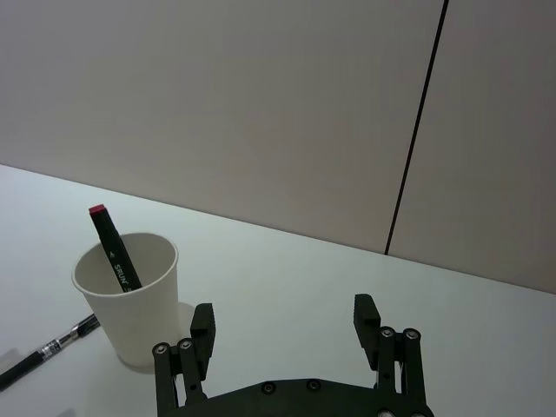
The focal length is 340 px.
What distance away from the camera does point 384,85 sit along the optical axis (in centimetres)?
38.1

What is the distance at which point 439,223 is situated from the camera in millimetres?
440

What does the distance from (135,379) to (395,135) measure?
38.4cm

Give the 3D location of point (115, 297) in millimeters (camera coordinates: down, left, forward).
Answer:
(70, 126, 269)

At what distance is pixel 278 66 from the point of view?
16.32 inches

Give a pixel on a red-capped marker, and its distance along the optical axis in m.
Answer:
(112, 248), 0.318 m

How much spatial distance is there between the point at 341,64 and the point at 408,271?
0.284 m

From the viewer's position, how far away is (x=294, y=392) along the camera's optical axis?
0.108 meters

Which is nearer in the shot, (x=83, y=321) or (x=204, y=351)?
(x=204, y=351)

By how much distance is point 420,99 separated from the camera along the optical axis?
1.230ft

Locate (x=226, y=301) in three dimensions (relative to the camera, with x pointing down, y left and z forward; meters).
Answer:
(0.114, 0.060, 0.418)

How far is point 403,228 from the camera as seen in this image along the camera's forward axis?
0.462m

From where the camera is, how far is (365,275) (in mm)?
461

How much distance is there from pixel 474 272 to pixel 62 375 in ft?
1.641

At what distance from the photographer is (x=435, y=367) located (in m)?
0.355

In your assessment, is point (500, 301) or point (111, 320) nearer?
point (111, 320)

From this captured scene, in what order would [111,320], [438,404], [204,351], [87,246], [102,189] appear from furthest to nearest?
[102,189] → [87,246] → [438,404] → [111,320] → [204,351]

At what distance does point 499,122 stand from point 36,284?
58.1cm
